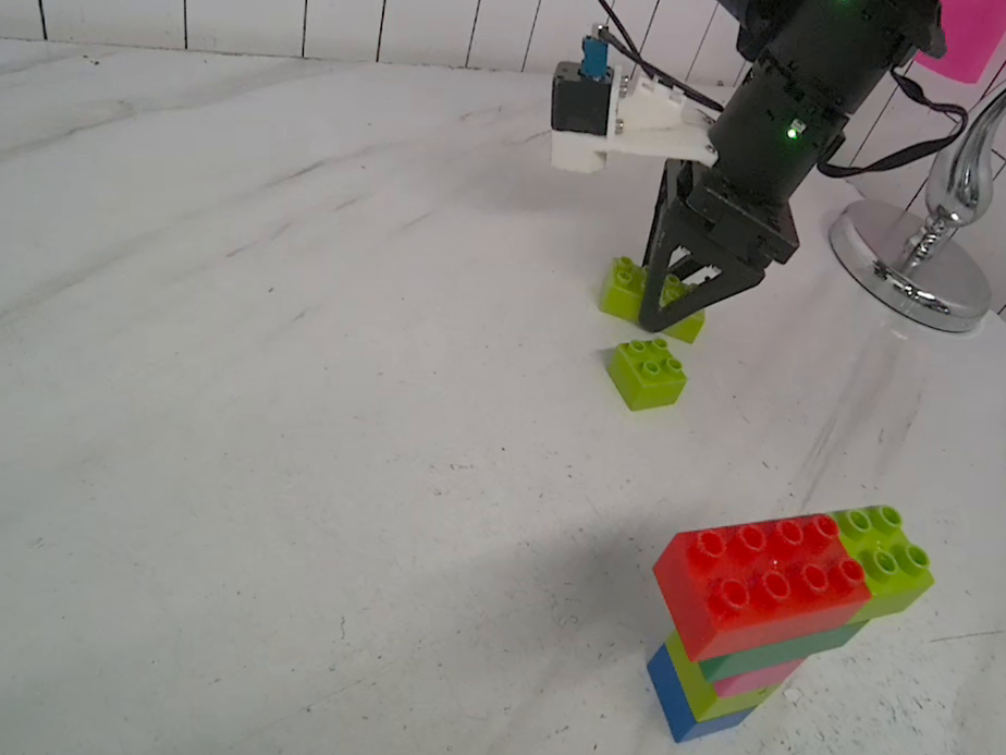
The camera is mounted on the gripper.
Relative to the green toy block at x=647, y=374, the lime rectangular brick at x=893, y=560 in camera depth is closer.
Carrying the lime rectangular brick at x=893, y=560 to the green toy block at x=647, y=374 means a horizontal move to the left in the frame.
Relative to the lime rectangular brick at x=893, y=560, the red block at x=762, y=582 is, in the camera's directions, 5.2 cm to the left, 0.1 cm down and 2.7 cm back.
